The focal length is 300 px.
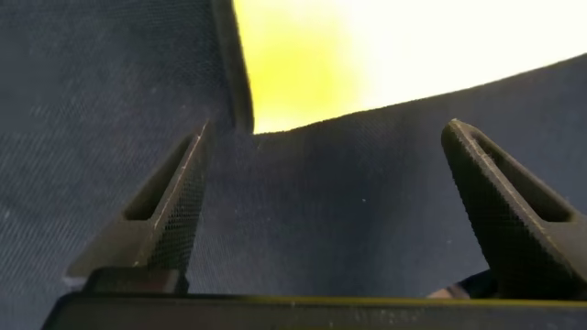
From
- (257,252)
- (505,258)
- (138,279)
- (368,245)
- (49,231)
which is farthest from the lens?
(368,245)

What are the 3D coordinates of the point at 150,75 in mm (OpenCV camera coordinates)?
(-59, -38, 128)

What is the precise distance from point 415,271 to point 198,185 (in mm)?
206

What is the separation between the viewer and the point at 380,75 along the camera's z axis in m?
0.16

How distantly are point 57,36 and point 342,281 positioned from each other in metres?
0.21

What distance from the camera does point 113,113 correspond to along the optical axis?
128mm

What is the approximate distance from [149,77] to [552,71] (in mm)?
258

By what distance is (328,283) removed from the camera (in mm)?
212

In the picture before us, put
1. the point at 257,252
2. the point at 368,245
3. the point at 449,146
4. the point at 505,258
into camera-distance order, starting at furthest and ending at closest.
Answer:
the point at 368,245 > the point at 257,252 > the point at 449,146 > the point at 505,258

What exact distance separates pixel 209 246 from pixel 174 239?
0.09 meters

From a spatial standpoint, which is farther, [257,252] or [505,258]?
[257,252]

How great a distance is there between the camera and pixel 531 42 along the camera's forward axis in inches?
6.91

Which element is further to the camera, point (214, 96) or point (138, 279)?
point (214, 96)

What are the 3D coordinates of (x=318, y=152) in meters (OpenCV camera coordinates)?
(0.018, -0.006, 0.169)

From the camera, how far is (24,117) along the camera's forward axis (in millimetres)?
118

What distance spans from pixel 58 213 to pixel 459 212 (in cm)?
25.8

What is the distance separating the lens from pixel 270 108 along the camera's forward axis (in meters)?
0.15

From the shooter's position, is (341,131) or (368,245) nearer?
(341,131)

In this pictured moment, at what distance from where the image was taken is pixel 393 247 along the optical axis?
0.22 metres

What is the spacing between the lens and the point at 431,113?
183 mm

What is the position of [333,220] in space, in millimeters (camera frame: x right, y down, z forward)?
(29, 37, 191)

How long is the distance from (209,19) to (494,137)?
205 millimetres

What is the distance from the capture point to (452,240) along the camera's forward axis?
239mm
